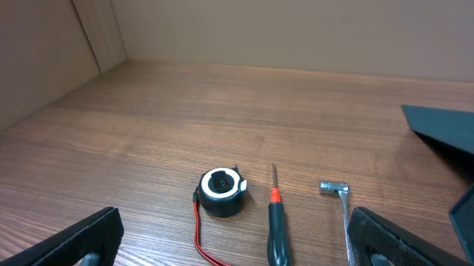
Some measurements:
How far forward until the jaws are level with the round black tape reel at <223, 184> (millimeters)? The round black tape reel at <223, 184>: 148mm.
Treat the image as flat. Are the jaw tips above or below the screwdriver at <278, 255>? In the image, the jaw tips are above the screwdriver at <278, 255>.
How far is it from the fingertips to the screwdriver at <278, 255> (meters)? 0.153m.
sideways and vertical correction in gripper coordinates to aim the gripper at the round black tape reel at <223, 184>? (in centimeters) Move 1.6cm to the left and 9.9cm down.
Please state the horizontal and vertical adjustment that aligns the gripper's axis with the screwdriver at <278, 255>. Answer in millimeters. It's 38mm to the right and 126mm down in the gripper's frame.
